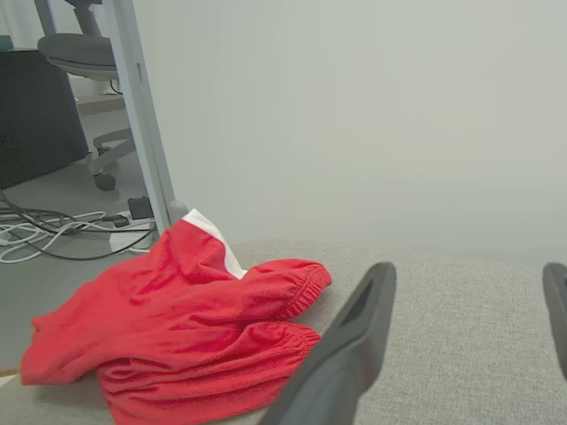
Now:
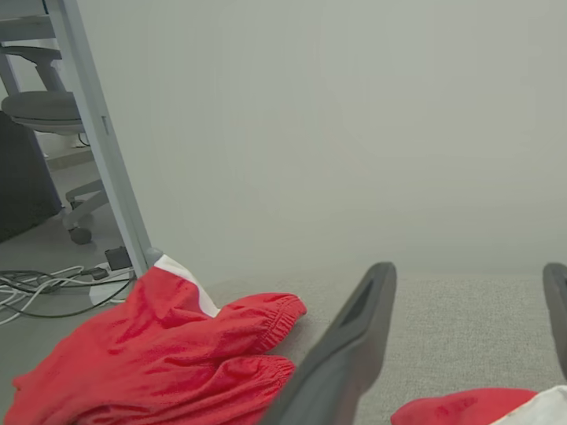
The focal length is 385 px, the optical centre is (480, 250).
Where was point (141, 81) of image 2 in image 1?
[179, 31]
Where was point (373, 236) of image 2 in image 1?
[397, 212]
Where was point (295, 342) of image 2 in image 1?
[318, 312]
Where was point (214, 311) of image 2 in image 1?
[240, 272]
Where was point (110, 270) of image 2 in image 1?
[131, 219]
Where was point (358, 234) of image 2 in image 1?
[382, 209]
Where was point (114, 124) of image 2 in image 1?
[149, 73]
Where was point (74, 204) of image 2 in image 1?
[100, 150]
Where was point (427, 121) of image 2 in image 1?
[464, 100]
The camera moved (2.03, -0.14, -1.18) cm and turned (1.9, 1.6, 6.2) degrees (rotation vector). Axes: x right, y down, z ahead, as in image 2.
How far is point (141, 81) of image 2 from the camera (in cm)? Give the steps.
In image 1: (179, 31)
Lens distortion: too large to triangulate
Estimated depth ≈ 62.8 cm
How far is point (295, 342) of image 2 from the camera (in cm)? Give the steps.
In image 1: (318, 312)
Lens distortion: small
With the camera's turn undone = (318, 312) rotated by (-1.9, -1.6, -6.2) degrees = (313, 344)
Shift in x = 313 − 295 = 18 px
Pixels from centre = 313 − 480 = -167 px
Depth = (focal length × move right − pixels from centre × move ahead) ÷ shift = (385 × 2.03 − (-167) × (-1.18)) ÷ 18 = (781.55 − 197.06) ÷ 18 = 584.49 ÷ 18 = 32.5 cm
